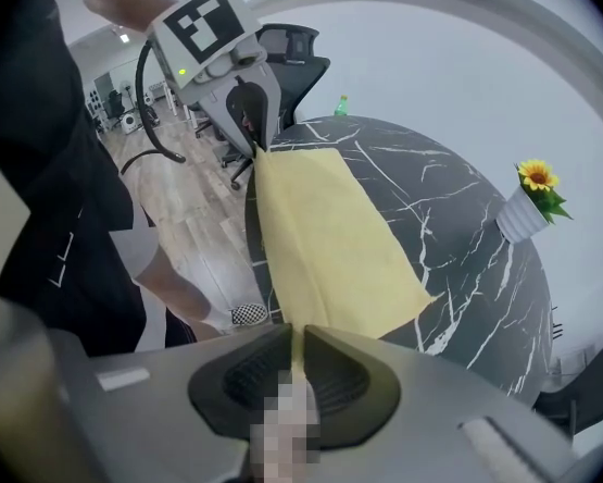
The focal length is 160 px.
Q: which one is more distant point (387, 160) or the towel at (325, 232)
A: point (387, 160)
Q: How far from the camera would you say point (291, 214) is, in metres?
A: 0.174 m
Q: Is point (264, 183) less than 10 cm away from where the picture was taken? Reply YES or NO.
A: NO
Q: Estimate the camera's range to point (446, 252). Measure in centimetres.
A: 16.9 cm
